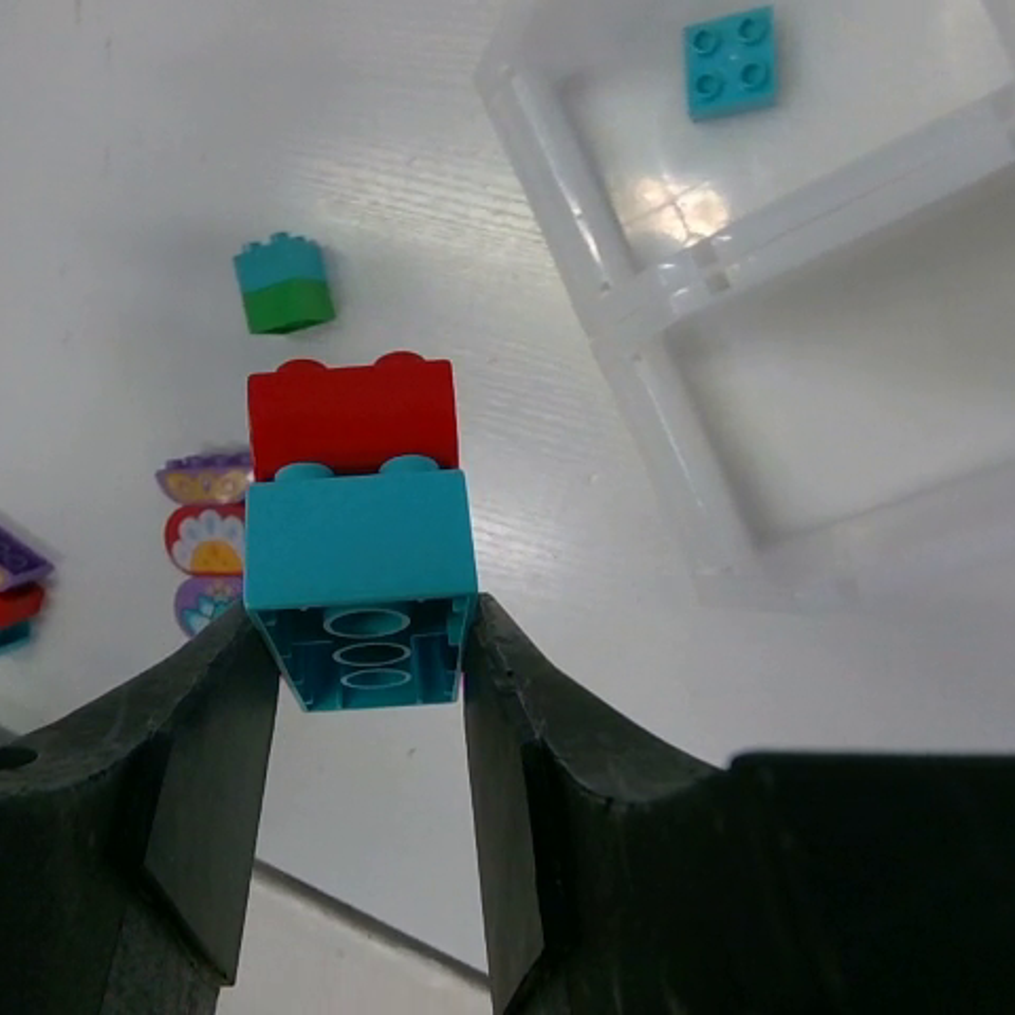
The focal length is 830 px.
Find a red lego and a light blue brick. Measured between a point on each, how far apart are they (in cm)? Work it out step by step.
Red lego: at (339, 417), depth: about 12.6 cm
Light blue brick: at (730, 51), depth: about 30.8 cm
Difference in the image plane: about 20.6 cm
Depth difference = 30.8 - 12.6 = 18.2 cm
Straight-line distance = sqrt(difference in the image plane^2 + depth difference^2) = sqrt(20.6^2 + 18.2^2) = 27.5 cm
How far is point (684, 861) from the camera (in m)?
0.040
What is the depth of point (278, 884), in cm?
49.3
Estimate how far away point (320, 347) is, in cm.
42.3
